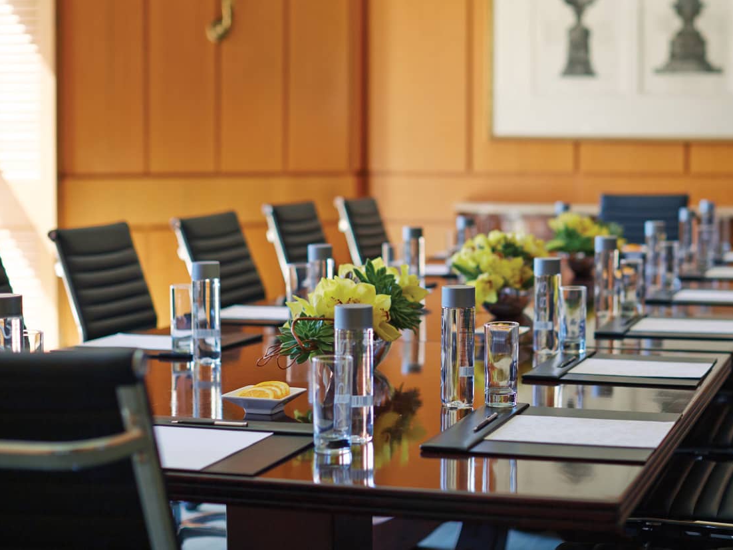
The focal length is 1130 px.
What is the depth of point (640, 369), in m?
2.75
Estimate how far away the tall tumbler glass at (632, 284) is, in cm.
386.5
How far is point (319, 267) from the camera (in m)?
3.71
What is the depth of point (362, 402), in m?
2.03
